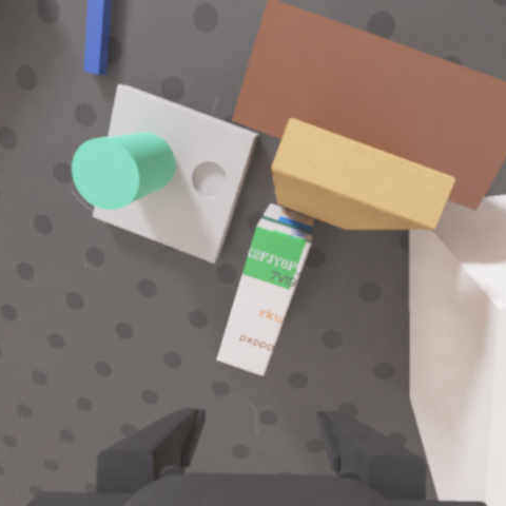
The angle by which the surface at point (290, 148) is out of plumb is 73 deg.
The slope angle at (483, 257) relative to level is 90 deg.
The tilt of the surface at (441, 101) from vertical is 90 deg.
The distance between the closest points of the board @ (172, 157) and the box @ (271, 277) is 1.9 cm.
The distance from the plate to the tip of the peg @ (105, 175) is 4.8 cm.
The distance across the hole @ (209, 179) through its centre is 2.1 cm.
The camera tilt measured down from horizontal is 68 deg.
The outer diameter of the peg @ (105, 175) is 3.3 cm.
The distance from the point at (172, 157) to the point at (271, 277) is 8.8 cm.
